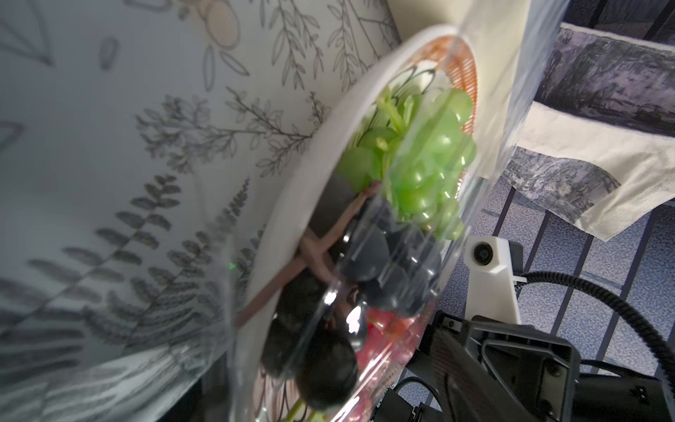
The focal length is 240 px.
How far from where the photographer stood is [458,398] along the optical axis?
77mm

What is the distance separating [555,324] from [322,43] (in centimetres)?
78.0

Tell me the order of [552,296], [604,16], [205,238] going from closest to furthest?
1. [205,238]
2. [604,16]
3. [552,296]

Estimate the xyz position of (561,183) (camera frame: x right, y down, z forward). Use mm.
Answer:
(418, -46, 450)

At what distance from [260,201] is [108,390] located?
0.064 metres

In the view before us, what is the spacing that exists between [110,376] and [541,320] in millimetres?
793

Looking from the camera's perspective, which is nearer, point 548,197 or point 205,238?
point 205,238

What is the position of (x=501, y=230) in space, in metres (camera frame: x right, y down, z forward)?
(0.453, 0.055, 0.671)

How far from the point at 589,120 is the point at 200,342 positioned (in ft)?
1.660

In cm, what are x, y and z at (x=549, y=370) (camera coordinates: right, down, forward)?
(13.1, 9.5, 14.9)

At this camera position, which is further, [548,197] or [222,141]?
[548,197]

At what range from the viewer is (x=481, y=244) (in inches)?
8.94

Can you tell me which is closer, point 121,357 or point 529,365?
point 121,357

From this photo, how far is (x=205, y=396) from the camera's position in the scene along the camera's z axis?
0.215 feet

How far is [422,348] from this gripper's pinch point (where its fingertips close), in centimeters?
18.4

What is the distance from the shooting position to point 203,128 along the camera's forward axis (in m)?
0.063

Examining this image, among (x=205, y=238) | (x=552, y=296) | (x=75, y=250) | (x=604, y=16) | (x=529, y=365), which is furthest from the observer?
(x=552, y=296)

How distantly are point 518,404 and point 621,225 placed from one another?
523mm

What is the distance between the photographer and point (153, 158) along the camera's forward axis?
5.7cm

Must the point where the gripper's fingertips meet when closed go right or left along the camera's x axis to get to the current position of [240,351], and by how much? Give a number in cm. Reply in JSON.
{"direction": "left", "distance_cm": 2.6}

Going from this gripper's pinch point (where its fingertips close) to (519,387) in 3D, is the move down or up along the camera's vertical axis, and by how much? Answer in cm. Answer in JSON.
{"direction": "down", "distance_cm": 5.4}

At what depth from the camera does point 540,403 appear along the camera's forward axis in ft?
0.470

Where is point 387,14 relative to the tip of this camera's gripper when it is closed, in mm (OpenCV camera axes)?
(21, -135, 14)

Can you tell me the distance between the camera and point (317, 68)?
0.290 ft

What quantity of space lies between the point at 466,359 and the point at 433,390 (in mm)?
457

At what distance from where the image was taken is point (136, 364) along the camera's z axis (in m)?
0.069

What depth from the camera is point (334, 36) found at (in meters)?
0.089
